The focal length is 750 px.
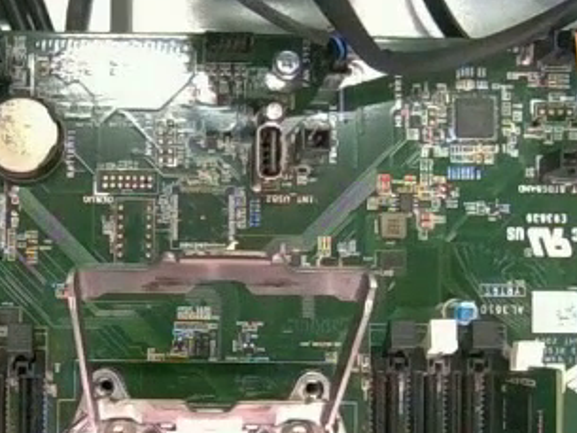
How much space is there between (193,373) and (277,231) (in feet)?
0.146

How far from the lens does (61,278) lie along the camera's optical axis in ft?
0.644

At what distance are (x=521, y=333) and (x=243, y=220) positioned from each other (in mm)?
82

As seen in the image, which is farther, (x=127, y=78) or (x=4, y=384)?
(x=127, y=78)

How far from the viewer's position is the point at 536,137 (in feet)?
0.726

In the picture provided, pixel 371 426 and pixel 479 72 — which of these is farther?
pixel 479 72

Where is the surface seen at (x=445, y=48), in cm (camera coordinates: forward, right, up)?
(21.2, 4.1, 4.4)

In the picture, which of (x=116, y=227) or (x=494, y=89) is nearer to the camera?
(x=116, y=227)

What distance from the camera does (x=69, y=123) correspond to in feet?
0.666

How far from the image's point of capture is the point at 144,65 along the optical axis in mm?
208

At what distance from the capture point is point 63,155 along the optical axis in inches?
7.93

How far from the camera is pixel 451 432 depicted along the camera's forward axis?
203 mm

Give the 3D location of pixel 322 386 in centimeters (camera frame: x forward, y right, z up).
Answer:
(20.1, 0.9, -4.6)

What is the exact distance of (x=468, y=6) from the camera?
9.39 inches

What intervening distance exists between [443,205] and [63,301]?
10.7 centimetres

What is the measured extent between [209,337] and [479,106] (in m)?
0.098

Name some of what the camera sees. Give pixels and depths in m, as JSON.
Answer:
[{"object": "coin battery", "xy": [21, 137], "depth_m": 0.194}, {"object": "green circuit board", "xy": [146, 95], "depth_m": 0.207}]

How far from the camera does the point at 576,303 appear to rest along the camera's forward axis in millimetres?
216
